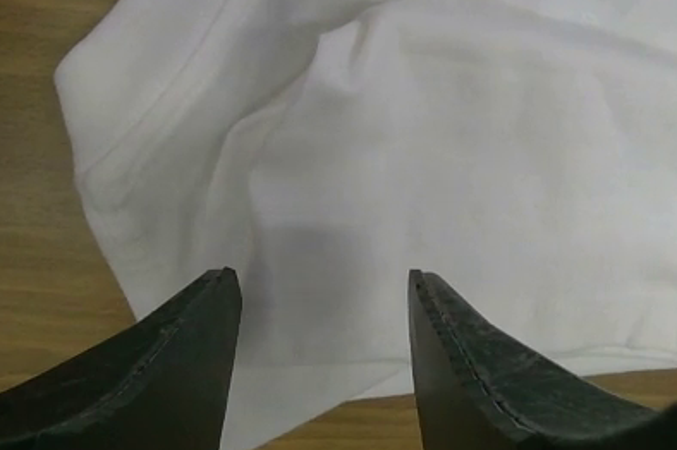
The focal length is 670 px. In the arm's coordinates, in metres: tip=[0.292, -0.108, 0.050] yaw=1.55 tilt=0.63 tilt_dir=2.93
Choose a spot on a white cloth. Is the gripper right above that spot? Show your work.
White cloth: pixel (409, 28)
Spot straight below the gripper: (312, 246)
Offset right in the picture ≈ 0.026 m
Offset up in the picture ≈ 0.055 m
Picture right, in the arm's axes = (cos(yaw), sin(yaw)) = (cos(1.55), sin(1.55)) = (0.021, 1.000)
Picture up, in the arm's axes = (-sin(yaw), cos(yaw)) = (-1.000, 0.021)
Move = offset right × picture right + offset up × picture up = 0.026 × (0.021, 1.000) + 0.055 × (-1.000, 0.021) = (-0.054, 0.027) m
New position = tip + move = (0.292, -0.108) + (-0.054, 0.027) = (0.238, -0.081) m
Distance to move = √((-0.054)² + 0.027²) = 0.060 m
Lined up (within 0.02 m)? 0.060 ≥ 0.02, so no
